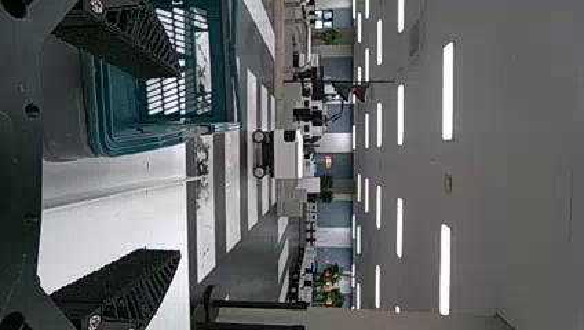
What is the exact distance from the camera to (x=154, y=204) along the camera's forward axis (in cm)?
51.4

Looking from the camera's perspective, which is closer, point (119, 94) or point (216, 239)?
point (119, 94)

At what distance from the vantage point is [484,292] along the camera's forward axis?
3062 millimetres

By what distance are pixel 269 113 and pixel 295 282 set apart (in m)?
5.89

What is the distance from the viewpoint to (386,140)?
25.548 feet

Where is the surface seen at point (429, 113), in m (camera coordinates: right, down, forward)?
(2.147, -0.789, 4.668)

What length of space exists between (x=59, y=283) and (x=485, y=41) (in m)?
3.83

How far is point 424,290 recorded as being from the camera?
477.1cm

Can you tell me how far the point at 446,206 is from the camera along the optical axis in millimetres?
3989

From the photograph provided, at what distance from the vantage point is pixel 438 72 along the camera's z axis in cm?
431.3

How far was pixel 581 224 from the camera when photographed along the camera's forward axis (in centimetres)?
192.3

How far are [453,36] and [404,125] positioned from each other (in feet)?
7.84

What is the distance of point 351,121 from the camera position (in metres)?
12.71

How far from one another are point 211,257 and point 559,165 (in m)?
2.86

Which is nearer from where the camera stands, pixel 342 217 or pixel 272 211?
pixel 272 211

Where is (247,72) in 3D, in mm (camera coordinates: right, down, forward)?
(-615, -1258, 4094)

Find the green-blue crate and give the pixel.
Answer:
(124, 140)
